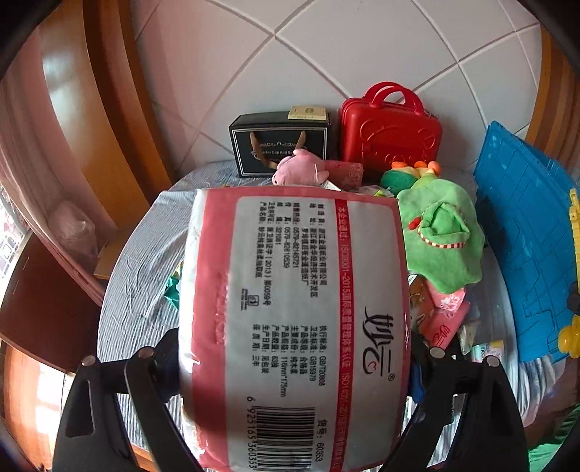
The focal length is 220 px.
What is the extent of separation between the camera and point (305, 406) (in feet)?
0.215

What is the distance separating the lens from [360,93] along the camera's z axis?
21.69 inches

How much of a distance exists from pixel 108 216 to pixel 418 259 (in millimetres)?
1195

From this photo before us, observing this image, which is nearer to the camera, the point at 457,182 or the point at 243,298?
the point at 243,298

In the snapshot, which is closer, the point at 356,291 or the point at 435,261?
the point at 356,291

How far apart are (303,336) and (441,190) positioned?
0.401 meters

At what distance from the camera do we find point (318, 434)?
62 millimetres

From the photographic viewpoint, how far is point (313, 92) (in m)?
0.565

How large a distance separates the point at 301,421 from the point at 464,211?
0.400m

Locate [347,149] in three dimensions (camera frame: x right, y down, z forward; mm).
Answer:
(154, -260, 552)

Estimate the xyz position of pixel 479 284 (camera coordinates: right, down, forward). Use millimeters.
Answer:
(384, 78, 329)

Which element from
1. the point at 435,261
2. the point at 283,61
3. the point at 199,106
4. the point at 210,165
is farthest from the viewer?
the point at 210,165

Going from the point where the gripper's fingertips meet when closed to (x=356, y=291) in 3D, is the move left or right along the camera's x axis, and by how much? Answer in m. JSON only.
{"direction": "right", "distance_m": 0.025}

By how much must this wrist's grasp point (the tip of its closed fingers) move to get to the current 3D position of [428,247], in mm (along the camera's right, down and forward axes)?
(210, -33, 162)

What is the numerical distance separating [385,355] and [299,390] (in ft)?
0.113

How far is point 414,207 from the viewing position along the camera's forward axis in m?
0.342

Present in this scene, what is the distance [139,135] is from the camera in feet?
1.801

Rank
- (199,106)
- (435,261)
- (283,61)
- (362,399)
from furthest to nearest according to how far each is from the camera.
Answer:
1. (199,106)
2. (283,61)
3. (435,261)
4. (362,399)

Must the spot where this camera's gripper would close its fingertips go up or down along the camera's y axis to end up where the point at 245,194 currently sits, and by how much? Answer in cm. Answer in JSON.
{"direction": "up", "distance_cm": 5.6}

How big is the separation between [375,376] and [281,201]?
0.256ft

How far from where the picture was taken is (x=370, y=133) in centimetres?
49.7

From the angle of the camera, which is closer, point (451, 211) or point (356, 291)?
point (356, 291)

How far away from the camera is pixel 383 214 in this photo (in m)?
0.089

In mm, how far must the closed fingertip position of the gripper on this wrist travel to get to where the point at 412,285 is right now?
230

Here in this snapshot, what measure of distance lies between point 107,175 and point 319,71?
81.3 cm

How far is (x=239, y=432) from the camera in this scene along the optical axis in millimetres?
60

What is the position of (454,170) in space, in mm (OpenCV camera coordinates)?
(661, -303, 686)
